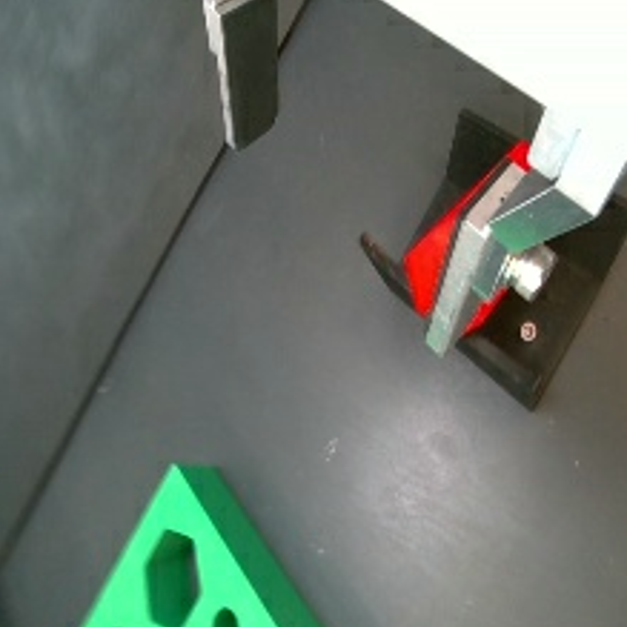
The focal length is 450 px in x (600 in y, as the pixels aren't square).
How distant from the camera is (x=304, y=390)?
0.362 metres

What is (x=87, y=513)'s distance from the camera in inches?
16.92

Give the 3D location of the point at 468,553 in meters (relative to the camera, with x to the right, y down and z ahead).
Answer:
(0.100, 0.117, 0.291)

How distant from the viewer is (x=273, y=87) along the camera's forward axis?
6.27 inches

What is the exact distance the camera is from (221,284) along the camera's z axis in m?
0.417

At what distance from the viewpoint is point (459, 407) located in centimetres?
31.1

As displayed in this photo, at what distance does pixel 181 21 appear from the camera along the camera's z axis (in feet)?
1.343

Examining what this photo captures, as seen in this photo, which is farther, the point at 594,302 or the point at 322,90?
the point at 322,90

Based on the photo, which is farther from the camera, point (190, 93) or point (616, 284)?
point (190, 93)

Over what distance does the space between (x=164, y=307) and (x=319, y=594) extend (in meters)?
0.246

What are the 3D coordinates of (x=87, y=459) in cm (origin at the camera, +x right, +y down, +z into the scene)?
(-22.6, 10.9, 44.4)

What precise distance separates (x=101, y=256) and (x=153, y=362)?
0.092 m

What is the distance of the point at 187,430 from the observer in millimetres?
401

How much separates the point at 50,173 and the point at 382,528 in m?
0.371

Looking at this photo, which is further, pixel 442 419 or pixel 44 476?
pixel 44 476

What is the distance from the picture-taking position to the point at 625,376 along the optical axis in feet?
0.900

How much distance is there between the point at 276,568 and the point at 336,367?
4.77 inches

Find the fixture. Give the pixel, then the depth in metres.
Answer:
[559,307], 0.290 metres
